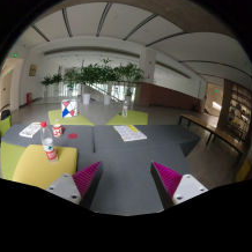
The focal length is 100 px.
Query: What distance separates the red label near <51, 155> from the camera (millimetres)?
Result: 390 millimetres
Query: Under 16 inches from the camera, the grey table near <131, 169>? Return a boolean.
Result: false
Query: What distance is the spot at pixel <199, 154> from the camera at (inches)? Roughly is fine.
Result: 57 inches
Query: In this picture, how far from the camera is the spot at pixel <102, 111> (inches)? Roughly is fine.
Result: 123 inches
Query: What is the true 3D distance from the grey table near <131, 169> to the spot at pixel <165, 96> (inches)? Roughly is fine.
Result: 228 inches
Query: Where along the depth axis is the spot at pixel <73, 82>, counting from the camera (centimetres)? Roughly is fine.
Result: 530 centimetres
